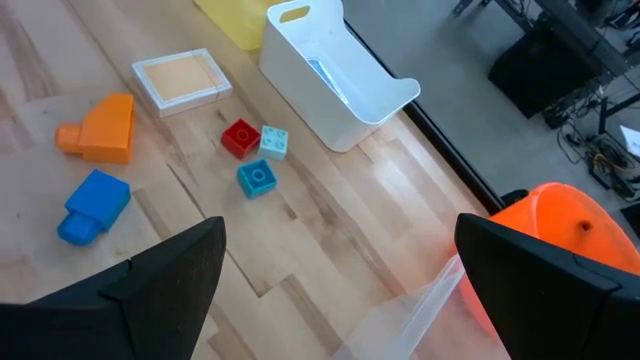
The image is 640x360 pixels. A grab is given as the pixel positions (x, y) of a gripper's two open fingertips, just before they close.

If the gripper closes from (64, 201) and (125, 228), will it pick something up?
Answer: Yes

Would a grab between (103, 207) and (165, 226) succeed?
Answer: No

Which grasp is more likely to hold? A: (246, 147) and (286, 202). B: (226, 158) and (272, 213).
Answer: B

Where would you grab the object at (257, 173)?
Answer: [[216, 171], [288, 198]]

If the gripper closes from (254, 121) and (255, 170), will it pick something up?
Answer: No

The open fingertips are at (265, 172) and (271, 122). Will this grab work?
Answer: No

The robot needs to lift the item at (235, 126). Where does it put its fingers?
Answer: [[214, 139], [288, 148]]

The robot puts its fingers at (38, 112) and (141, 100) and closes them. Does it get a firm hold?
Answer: No

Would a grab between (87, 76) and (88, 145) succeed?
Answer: No

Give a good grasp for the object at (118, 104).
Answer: [[43, 139], [149, 124]]

